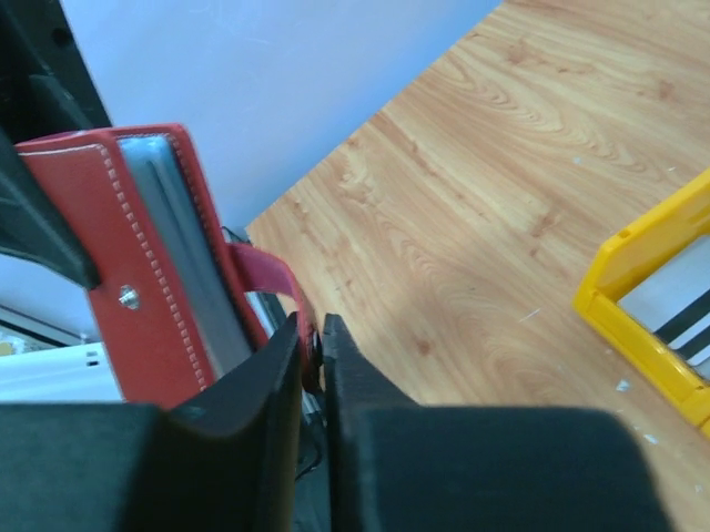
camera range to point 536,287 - 45.1 cm
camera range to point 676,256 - 38.4 cm
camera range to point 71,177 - 13.2 cm
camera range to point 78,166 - 12.7 cm
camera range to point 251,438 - 5.7 cm
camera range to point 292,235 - 65.7 cm
